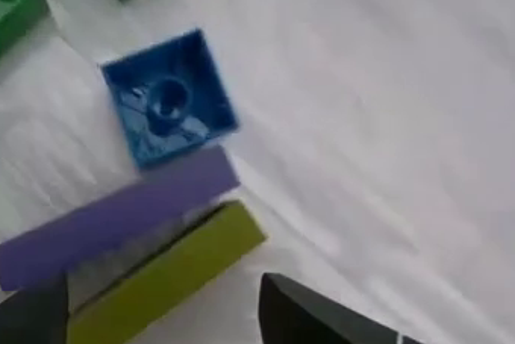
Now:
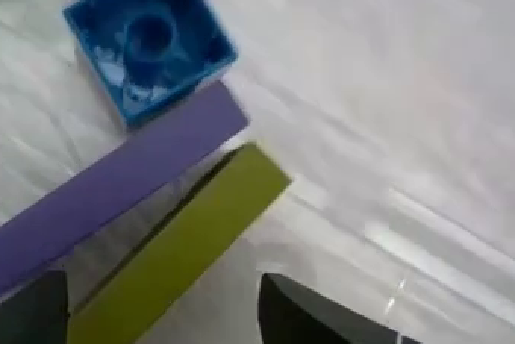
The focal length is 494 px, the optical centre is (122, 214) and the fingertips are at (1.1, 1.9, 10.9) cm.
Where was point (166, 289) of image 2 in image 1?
[152, 307]
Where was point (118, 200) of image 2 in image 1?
[123, 228]
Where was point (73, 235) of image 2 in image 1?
[81, 250]
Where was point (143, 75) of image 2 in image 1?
[159, 127]
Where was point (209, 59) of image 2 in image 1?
[216, 125]
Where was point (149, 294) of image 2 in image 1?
[137, 309]
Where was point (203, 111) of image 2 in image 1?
[203, 168]
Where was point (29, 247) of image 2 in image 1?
[43, 255]
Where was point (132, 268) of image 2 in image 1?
[127, 285]
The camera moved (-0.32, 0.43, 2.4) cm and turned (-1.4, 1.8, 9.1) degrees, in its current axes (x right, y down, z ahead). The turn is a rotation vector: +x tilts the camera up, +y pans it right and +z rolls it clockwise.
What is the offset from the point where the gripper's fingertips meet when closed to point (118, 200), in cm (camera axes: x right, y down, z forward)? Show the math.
In image 1: (123, 228)
Lens distortion: small
Corrected for the turn = (123, 228) rotated by (1.4, -1.8, -9.1) degrees = (109, 217)
Parallax in y = 217 - 200 = 17 px
Pixels from centre = 217 - 214 = 3 px
Depth = (focal length * move down - pixels from centre * move ahead) / parallax = (494 * 0.43 - 3 * 2.4) / 17 = (212.42 - 7.2) / 17 = 205.22 / 17 = 12.1 cm
Right of the camera = (x - centre x) * depth / focal length = (118 - 122) * 12.1 / 494 = -0.1 cm
Down from the camera = (y - centre y) * depth / focal length = (200 - 214) * 12.1 / 494 = -0.3 cm
From the fingertips = (right, down, depth) - fingertips = (-0.1, -0.3, 12.1) - (1.1, 1.9, 10.9) = (-1.2, -2.2, 1.2) cm
Would the fingertips close on that exact spot? no
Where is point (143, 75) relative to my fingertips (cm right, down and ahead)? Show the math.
In image 1: (159, 127)
Lens distortion: small
Corrected for the turn = (159, 127) rotated by (1.4, -1.8, -9.1) degrees = (128, 111)
Parallax in y = 111 - 75 = 36 px
Pixels from centre = 111 - 214 = -103 px
Depth = (focal length * move down - pixels from centre * move ahead) / parallax = (494 * 0.43 - (-103) * 2.4) / 36 = (212.42 - (-247.2)) / 36 = 459.62 / 36 = 12.8 cm
Right of the camera = (x - centre x) * depth / focal length = (143 - 122) * 12.8 / 494 = 0.5 cm
Down from the camera = (y - centre y) * depth / focal length = (75 - 214) * 12.8 / 494 = -3.6 cm
From the fingertips = (right, down, depth) - fingertips = (0.5, -3.6, 12.8) - (1.1, 1.9, 10.9) = (-0.6, -5.5, 1.9) cm
Would the fingertips close on that exact spot? no
